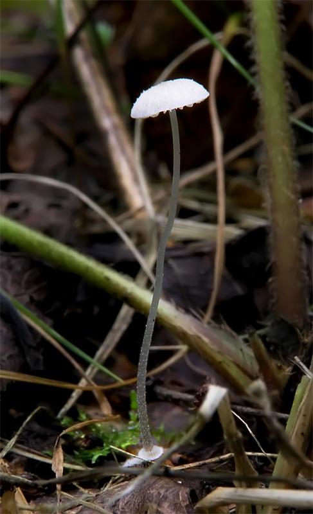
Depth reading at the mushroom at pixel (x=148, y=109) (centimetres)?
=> Roughly 9.4 cm.
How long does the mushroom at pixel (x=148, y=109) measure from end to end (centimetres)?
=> close to 4.3 cm
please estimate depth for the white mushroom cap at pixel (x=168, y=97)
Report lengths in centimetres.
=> It's roughly 9.4 cm from the lens.
